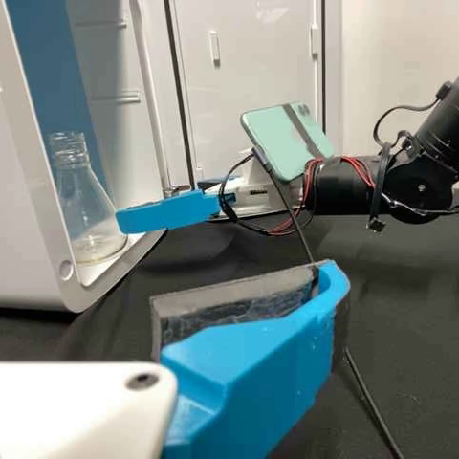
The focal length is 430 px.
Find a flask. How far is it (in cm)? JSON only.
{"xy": [78, 206], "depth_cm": 49.4}
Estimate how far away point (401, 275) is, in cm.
47.7
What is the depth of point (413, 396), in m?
0.318
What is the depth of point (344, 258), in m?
0.523
